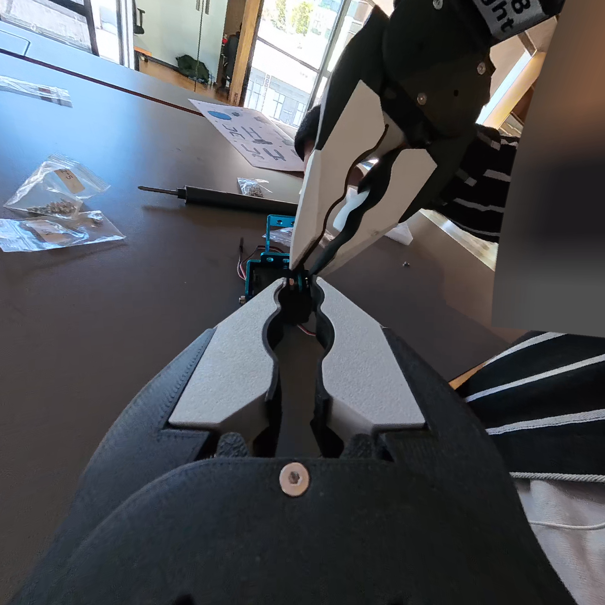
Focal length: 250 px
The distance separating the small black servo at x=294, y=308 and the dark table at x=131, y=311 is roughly 10.0 cm.
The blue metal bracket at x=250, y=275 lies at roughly 16.1 cm from the camera.
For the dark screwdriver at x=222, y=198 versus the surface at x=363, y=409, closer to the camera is the surface at x=363, y=409.
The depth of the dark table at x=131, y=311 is 15.5 cm.
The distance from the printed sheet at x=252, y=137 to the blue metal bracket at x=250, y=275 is 45.1 cm.
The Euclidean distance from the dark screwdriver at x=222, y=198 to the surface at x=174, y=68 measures 547.8 cm.
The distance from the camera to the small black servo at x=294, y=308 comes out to 15.7 cm.
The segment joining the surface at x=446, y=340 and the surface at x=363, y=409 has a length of 24.6 cm.
